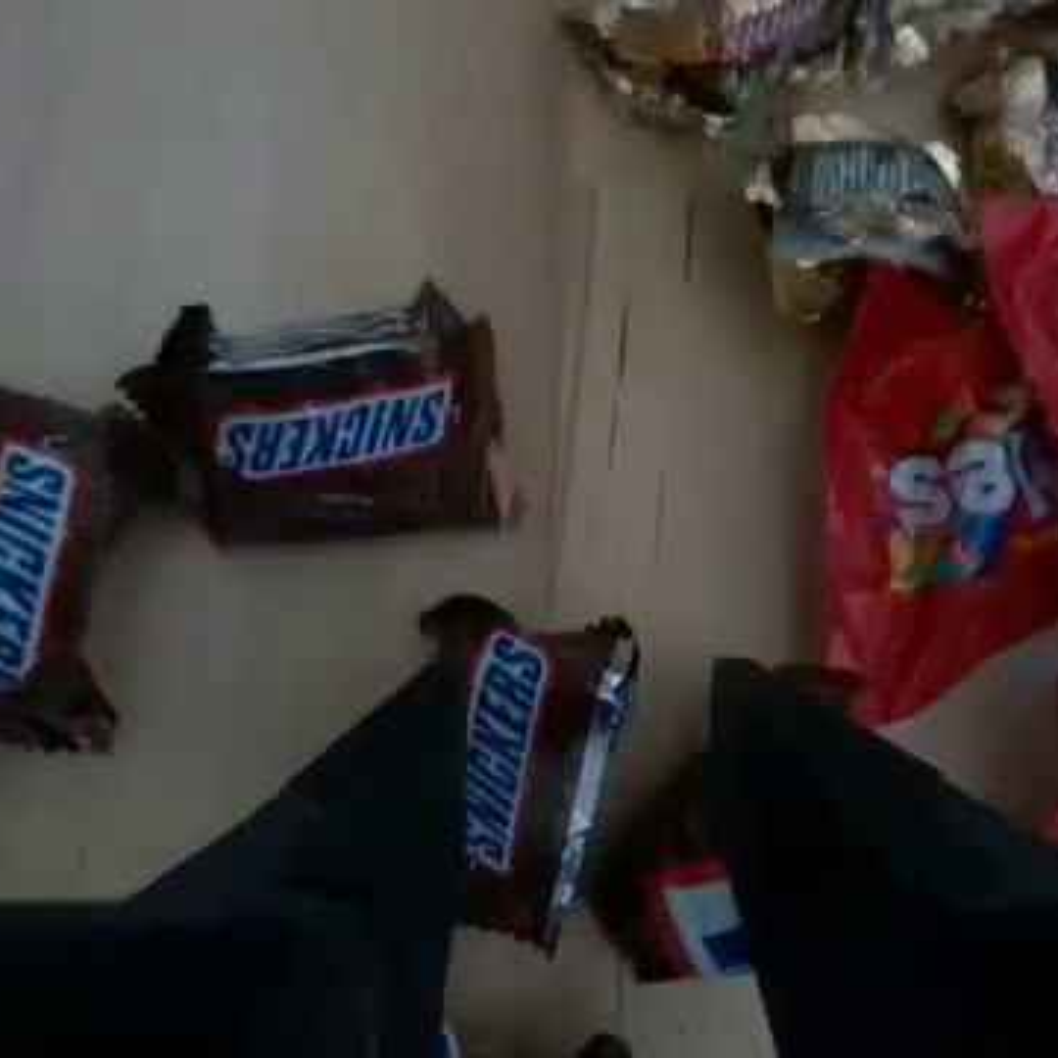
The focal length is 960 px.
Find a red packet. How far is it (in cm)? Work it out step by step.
Pixel: (953, 504)
Opposite edges: (950, 304), (950, 686)
Size in pixels = 686 − 304 = 382 px
Actual size ≈ 5.7 cm
Depth = focal length × actual size / size in pixels = 960 × 5.7 / 382 = 14.3 cm
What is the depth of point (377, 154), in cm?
14.4
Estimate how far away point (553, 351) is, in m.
0.147
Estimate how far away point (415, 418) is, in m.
0.124
